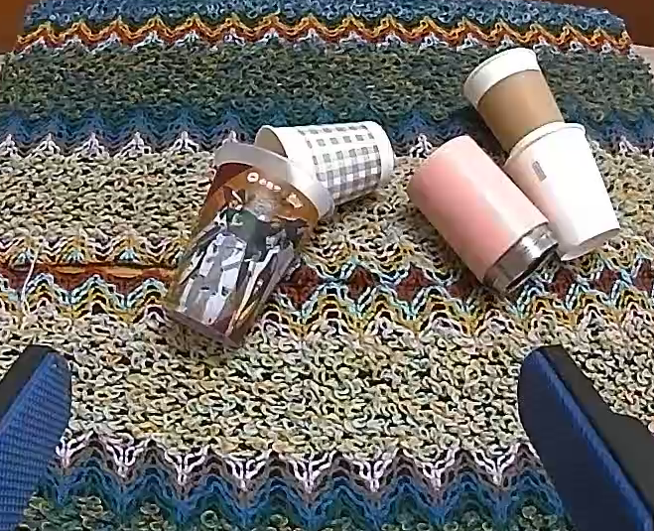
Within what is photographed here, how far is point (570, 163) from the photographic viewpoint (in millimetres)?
419

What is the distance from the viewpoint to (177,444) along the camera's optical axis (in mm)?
375

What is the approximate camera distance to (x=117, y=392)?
387 millimetres

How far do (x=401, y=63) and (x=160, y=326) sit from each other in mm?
321

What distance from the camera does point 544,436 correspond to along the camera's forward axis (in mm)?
104

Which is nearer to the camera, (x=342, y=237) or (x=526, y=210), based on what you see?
(x=526, y=210)

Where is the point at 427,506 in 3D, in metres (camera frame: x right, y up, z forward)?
(0.065, -0.156, 0.368)

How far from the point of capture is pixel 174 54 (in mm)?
533

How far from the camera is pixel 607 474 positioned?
81 mm

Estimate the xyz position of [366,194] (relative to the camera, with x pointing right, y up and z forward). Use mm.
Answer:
(31, 55, 470)

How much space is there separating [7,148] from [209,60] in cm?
20.2

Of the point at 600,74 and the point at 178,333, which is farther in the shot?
the point at 600,74

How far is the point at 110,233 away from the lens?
443 millimetres

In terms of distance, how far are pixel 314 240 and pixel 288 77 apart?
6.54 inches

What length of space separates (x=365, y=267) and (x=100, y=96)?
0.283 meters

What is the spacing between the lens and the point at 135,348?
1.322 ft

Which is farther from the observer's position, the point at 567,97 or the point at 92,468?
the point at 567,97
